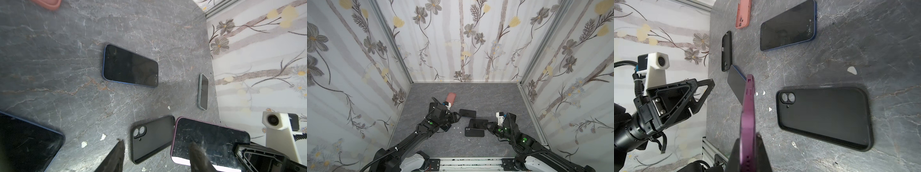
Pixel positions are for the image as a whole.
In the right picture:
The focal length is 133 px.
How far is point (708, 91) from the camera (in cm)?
28.4
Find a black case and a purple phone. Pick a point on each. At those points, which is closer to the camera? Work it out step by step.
Black case: at (824, 119), depth ≈ 20.6 cm
Purple phone: at (747, 119), depth ≈ 7.5 cm
Comparison: 7.5 < 20.6
Answer: purple phone
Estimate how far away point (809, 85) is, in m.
0.234
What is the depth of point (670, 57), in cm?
71.1
